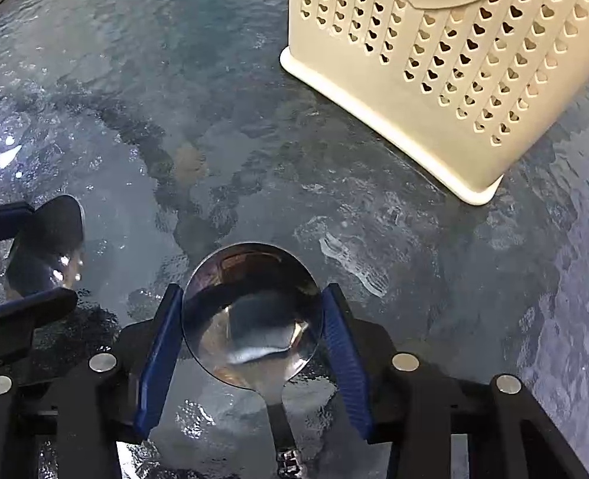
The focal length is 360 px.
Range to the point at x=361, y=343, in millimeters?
91 mm
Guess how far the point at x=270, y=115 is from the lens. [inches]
6.7 in
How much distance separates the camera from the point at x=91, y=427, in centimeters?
5.6 cm
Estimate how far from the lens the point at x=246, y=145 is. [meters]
0.161 m
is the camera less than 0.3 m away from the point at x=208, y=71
yes
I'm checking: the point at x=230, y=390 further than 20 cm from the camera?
no
